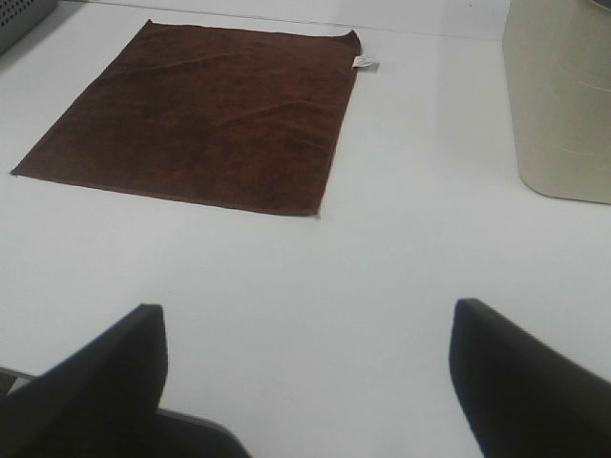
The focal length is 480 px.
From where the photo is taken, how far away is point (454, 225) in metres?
0.457

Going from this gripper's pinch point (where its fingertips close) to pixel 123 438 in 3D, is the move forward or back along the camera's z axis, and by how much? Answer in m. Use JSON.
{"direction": "back", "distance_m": 0.026}

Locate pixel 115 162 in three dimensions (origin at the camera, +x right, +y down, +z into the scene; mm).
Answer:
(-207, -55, 524)

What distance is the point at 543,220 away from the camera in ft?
1.504

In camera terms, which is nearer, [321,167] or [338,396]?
[338,396]

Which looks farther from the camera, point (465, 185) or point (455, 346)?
point (465, 185)

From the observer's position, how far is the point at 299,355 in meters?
0.377

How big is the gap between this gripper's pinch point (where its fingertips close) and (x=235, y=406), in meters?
0.263

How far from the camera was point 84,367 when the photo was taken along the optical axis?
8.6 cm

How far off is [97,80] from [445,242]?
48.0cm

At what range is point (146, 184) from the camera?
501 millimetres

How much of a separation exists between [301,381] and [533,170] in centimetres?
30.2

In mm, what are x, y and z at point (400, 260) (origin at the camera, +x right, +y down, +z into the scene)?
(86, 44, 433)

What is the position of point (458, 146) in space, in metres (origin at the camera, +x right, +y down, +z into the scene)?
(0.169, -0.073, 0.529)

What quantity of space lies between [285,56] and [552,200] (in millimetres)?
380

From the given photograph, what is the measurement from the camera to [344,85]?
1.986 ft

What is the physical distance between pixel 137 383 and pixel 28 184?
0.484 m

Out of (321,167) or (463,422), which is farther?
(321,167)

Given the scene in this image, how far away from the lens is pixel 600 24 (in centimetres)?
34.4

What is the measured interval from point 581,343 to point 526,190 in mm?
165

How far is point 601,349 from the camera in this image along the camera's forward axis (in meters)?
0.374

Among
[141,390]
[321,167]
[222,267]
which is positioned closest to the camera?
[141,390]

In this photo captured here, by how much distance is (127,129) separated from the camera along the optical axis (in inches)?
22.00

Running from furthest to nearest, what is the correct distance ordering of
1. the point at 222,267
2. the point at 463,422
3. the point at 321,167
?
the point at 321,167 → the point at 222,267 → the point at 463,422

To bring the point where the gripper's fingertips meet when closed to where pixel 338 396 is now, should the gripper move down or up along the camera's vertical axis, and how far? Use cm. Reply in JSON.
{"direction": "down", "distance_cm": 10.5}

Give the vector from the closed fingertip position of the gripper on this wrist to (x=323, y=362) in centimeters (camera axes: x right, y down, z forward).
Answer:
(1.3, 8.5, 25.3)

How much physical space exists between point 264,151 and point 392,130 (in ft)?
0.489
